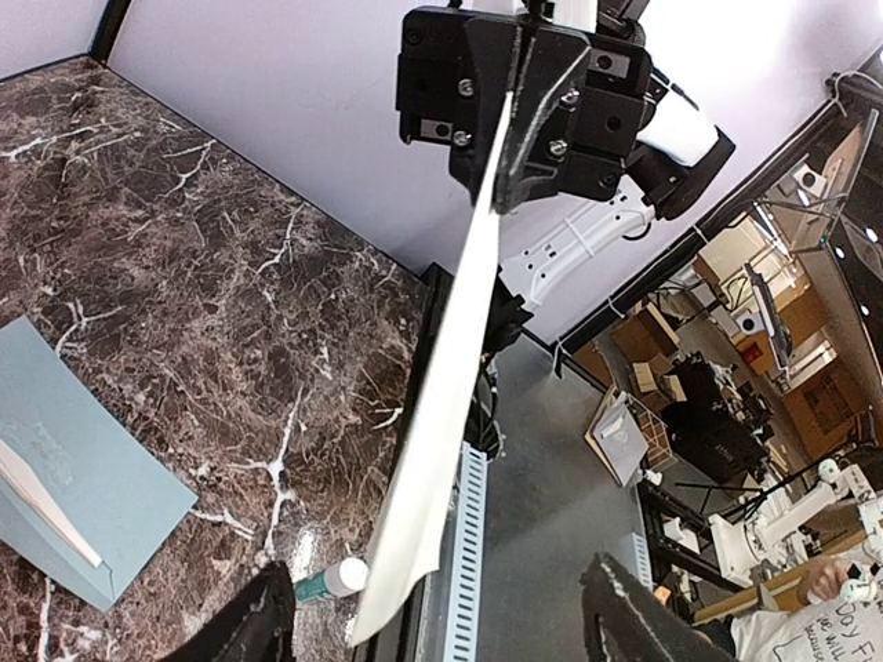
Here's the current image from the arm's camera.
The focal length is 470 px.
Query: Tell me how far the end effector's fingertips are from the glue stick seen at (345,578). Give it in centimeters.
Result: Something like 21.5 cm.
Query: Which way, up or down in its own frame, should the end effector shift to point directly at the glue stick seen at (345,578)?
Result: Move the gripper down.
